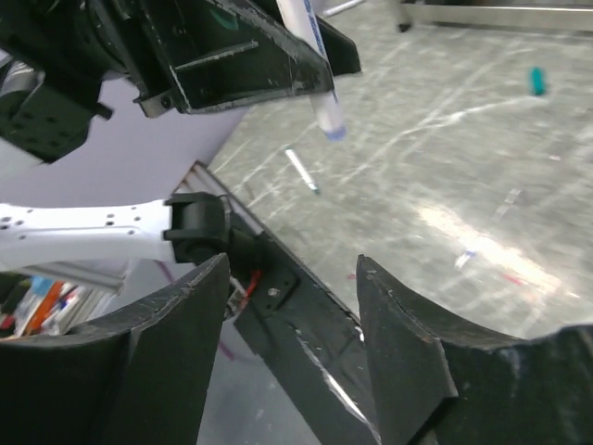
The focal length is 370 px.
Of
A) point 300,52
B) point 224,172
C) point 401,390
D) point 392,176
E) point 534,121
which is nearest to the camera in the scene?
point 401,390

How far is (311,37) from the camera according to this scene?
0.15 metres

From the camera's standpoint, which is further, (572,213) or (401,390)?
(572,213)

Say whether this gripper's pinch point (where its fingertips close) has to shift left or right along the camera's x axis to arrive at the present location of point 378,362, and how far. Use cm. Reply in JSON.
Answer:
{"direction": "right", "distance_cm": 2.7}

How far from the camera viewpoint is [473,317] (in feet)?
1.14

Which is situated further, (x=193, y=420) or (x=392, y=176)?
(x=392, y=176)

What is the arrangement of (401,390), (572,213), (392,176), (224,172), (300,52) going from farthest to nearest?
(224,172) > (392,176) > (572,213) > (300,52) > (401,390)

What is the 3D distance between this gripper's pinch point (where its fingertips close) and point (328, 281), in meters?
0.32

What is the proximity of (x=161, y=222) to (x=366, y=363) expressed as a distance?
280 millimetres

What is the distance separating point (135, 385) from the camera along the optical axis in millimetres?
70

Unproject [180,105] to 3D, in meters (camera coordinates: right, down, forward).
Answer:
(-0.064, -0.060, 0.188)

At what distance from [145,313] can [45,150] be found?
0.836 ft

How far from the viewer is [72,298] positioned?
2.728 ft

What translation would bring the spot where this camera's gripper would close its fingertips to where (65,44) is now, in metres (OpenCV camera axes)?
(-0.147, -0.131, 0.081)

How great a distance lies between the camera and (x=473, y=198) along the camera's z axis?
1.283 feet

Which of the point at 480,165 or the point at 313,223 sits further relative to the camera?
the point at 313,223

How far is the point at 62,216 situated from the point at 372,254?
1.174ft

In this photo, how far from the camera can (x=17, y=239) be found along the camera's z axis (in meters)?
0.38

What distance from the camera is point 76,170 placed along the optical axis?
2.055ft

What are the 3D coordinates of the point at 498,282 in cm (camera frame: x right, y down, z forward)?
(18.6, 5.9, 34.6)

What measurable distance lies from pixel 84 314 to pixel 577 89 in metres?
0.92

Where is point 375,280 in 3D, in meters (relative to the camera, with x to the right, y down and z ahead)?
(0.022, 0.018, 0.113)

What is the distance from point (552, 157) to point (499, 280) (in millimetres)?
135

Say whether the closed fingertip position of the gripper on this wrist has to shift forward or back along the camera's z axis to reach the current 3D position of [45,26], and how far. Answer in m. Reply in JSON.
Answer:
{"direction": "forward", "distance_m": 0.069}

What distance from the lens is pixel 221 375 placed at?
497 millimetres

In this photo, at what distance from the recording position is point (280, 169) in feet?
1.95

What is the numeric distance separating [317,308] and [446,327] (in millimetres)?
383
